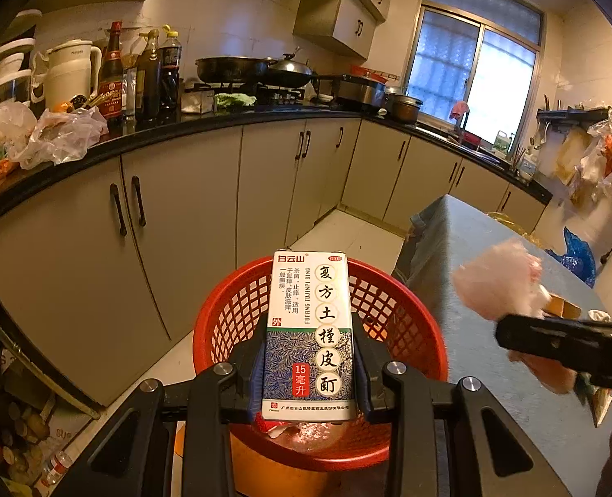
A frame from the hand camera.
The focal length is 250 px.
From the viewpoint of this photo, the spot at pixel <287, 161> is 100 cm away.
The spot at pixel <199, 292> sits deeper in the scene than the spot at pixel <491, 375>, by 68 cm.
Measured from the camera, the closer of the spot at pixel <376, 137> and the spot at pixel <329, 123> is the spot at pixel <329, 123>.
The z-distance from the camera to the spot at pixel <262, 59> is 73 cm.
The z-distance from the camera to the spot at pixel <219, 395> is 7 cm.
